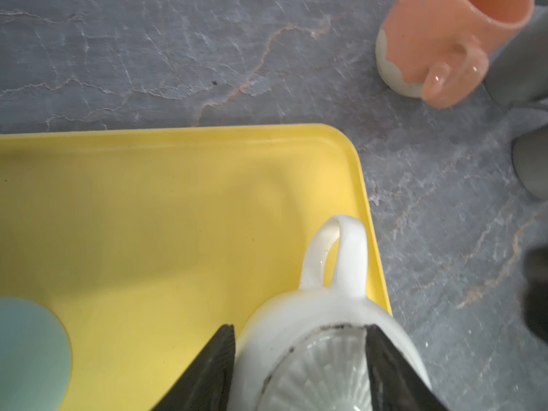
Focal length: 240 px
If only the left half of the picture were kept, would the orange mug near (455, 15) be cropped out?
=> yes
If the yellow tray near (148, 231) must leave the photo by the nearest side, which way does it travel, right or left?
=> left
